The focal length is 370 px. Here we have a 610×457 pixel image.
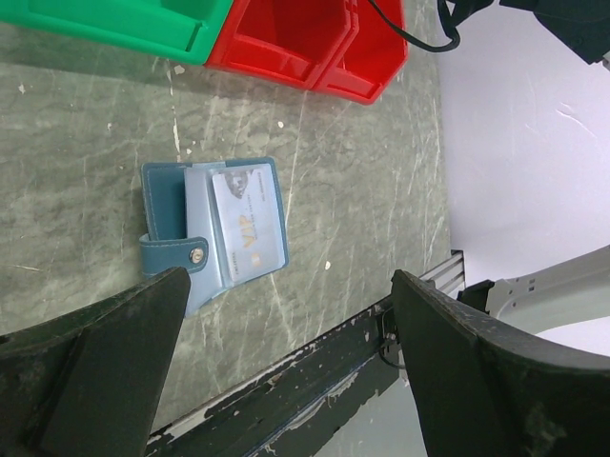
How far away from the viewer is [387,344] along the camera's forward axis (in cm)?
50.6

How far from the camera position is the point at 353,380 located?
1.464 feet

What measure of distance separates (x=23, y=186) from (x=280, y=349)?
245 mm

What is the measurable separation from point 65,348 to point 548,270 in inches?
18.10

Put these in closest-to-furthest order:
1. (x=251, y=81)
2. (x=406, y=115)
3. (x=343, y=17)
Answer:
(x=343, y=17), (x=251, y=81), (x=406, y=115)

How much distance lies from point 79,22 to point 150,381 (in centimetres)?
18.5

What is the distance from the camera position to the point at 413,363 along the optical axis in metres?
0.126

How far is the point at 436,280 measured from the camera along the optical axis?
68.0 cm

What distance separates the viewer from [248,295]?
0.325m

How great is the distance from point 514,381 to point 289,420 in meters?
0.333

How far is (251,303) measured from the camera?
32.8 centimetres

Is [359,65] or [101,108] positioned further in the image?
[359,65]

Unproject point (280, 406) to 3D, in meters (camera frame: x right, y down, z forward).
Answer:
(-0.022, 0.167, 0.353)

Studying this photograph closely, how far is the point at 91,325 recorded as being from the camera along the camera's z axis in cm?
8.6

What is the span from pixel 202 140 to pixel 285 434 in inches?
10.92

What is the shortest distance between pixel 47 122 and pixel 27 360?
193 millimetres

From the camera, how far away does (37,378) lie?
6.7 cm

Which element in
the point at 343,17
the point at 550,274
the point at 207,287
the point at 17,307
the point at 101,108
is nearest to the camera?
the point at 17,307

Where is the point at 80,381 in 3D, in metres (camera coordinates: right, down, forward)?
(-0.048, 0.033, 0.080)

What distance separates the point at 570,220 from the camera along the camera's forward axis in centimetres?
66.9

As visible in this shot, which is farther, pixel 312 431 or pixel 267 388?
pixel 312 431

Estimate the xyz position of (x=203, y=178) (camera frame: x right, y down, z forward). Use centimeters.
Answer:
(-7.5, -3.9, 27.8)

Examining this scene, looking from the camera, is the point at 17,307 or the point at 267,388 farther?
the point at 267,388
